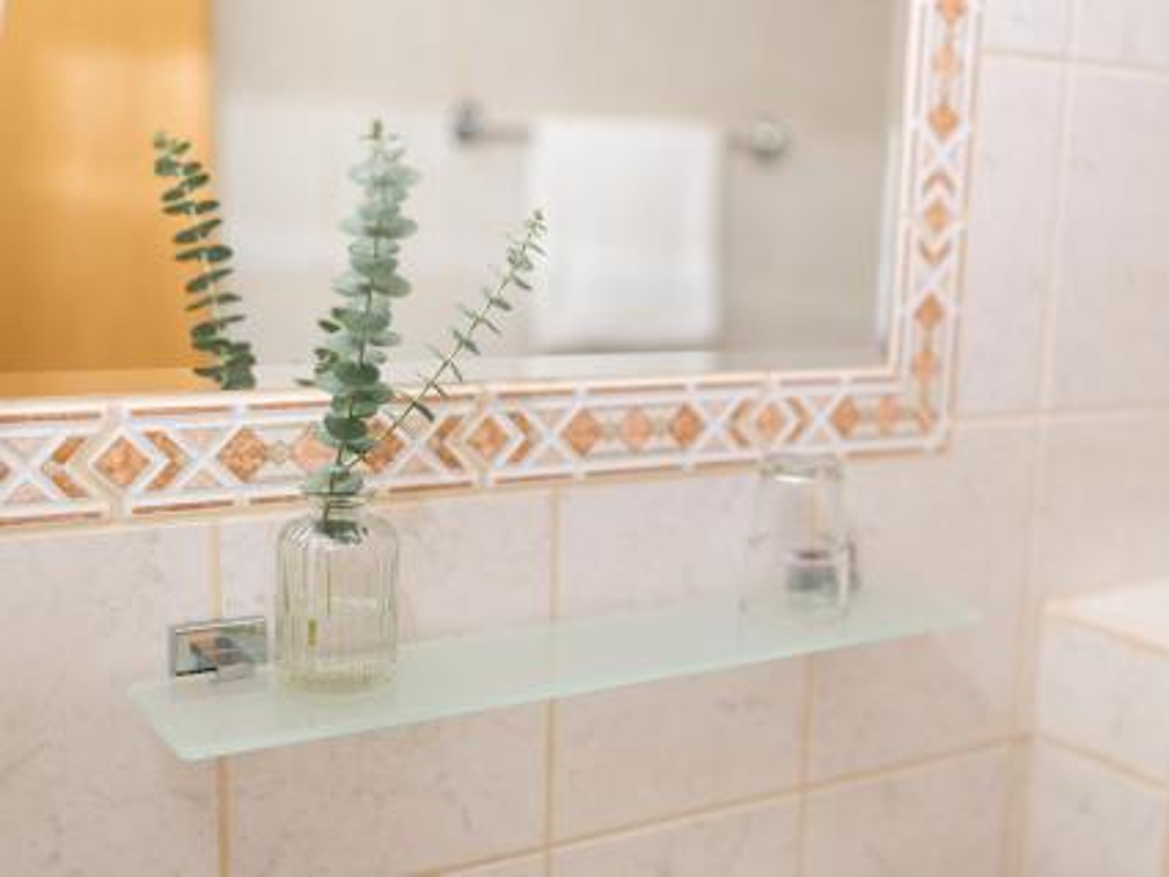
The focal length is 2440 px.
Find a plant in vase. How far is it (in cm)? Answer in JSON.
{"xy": [356, 427], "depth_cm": 137.2}
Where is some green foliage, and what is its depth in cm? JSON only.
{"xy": [372, 320], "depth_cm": 137.1}
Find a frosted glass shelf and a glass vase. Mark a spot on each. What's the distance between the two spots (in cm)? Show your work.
Frosted glass shelf: at (518, 672), depth ≈ 144.7 cm
Glass vase: at (336, 597), depth ≈ 139.4 cm
Difference across the image ≈ 11.1 cm
Depth difference = 144.7 − 139.4 = 5.3 cm
Distance = √(difference across the image² + depth difference²) = √(11.1² + 5.3²) = 12.3 cm
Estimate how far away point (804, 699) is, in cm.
165.1
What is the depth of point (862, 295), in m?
1.641
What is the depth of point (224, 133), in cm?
140.1
